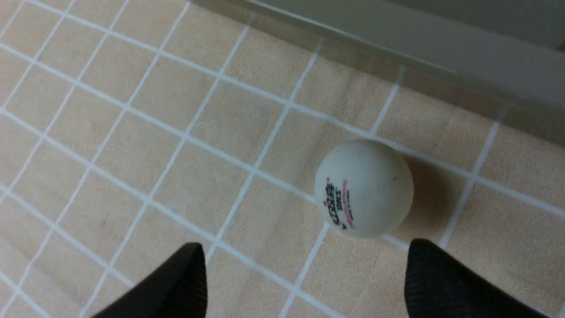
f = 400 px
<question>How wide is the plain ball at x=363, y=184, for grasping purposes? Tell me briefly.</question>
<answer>About 3.8 centimetres, judging by the image.</answer>
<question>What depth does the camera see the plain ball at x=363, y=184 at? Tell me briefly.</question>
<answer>14.7 centimetres, roughly.</answer>
